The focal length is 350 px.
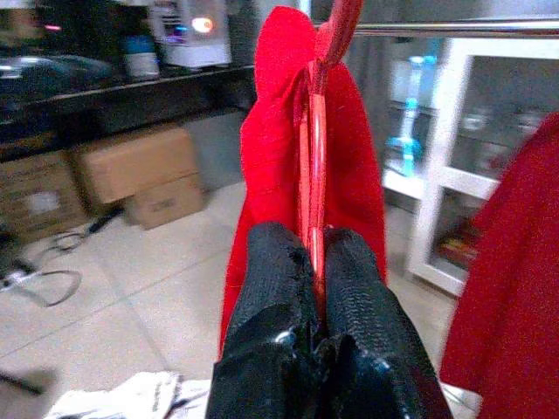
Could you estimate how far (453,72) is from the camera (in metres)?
0.883

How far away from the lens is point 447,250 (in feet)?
3.777

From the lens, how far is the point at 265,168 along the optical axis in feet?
0.415

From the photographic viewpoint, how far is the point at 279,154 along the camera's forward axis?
0.125 metres

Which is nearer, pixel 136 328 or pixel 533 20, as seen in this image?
pixel 533 20

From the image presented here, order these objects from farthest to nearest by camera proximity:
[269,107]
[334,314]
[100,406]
[100,406], [269,107], [334,314]

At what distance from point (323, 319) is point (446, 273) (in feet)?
3.897

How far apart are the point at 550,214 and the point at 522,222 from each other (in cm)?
5.3

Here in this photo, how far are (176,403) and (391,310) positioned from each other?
0.988 m

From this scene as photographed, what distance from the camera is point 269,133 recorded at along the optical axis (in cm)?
12.6

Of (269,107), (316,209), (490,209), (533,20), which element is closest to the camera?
(316,209)

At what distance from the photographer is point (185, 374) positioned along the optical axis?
3.138 feet

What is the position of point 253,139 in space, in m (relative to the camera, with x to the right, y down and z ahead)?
(-0.009, -0.025, 0.130)

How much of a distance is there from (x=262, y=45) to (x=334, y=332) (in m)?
0.132

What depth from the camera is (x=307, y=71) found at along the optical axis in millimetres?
114

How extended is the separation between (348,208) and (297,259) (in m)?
0.069

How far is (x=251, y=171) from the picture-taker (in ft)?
0.428

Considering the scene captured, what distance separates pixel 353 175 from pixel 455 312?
70.7cm

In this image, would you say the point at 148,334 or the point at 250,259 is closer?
the point at 250,259

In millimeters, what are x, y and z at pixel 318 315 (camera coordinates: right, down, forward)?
(7, 21, 67)

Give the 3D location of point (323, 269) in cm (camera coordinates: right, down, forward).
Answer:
(1.0, 1.4, 7.6)

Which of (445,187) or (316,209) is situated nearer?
(316,209)

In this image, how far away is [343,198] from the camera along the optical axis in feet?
0.448
